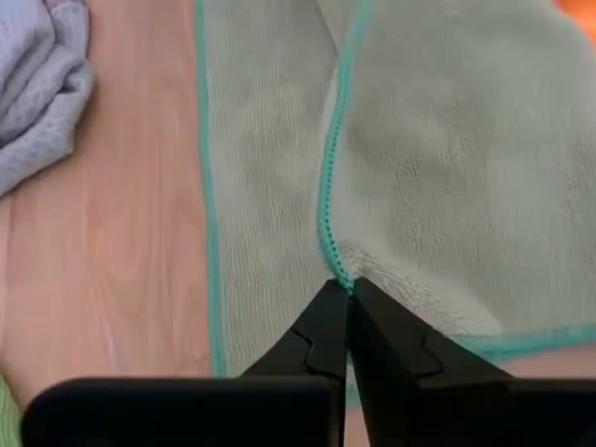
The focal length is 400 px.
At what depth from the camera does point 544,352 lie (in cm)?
16.1

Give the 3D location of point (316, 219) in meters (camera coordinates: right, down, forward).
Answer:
(0.009, -0.002, 0.198)

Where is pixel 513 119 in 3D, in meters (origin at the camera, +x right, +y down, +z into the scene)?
(0.099, -0.047, 0.181)

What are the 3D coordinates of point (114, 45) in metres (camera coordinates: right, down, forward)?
(-0.129, -0.125, 0.284)

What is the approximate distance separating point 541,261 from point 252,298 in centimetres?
12.8

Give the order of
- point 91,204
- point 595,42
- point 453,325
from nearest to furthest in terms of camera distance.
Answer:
point 453,325 < point 595,42 < point 91,204

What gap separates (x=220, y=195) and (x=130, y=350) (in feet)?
0.293

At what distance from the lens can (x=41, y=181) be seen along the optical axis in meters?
0.245

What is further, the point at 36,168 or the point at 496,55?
the point at 36,168

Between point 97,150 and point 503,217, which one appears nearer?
point 503,217

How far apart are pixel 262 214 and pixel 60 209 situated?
122mm

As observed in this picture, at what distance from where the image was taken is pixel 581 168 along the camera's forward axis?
165 millimetres

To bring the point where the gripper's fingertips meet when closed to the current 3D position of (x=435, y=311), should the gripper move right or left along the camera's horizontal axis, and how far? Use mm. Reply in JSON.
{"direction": "right", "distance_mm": 44}

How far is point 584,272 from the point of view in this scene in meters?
0.159

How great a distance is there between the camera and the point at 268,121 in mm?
232

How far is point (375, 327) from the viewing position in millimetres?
76

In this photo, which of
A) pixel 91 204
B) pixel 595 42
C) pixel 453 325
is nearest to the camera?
pixel 453 325

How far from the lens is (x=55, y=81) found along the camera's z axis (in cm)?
24.9

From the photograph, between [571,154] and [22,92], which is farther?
[22,92]

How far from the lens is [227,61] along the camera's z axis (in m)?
0.259

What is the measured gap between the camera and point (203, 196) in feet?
0.726

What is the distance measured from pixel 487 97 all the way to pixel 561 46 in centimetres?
3.8

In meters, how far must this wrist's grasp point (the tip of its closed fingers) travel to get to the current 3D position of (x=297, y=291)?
0.084

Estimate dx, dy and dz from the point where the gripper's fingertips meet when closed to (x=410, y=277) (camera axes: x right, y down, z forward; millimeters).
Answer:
(35, 4, 63)

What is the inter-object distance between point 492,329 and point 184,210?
6.33 inches

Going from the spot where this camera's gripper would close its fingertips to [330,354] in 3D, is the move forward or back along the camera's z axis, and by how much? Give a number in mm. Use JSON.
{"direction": "back", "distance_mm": 44}
